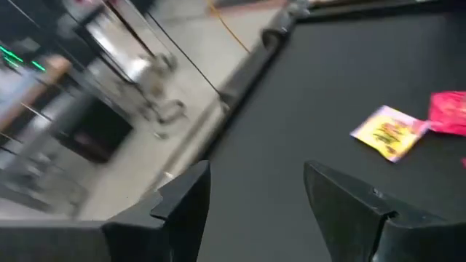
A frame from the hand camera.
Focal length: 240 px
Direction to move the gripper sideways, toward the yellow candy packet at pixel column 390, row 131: right.
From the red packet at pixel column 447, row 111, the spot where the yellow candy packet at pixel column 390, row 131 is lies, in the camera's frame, 0.072 m left, 0.029 m down and 0.021 m forward.
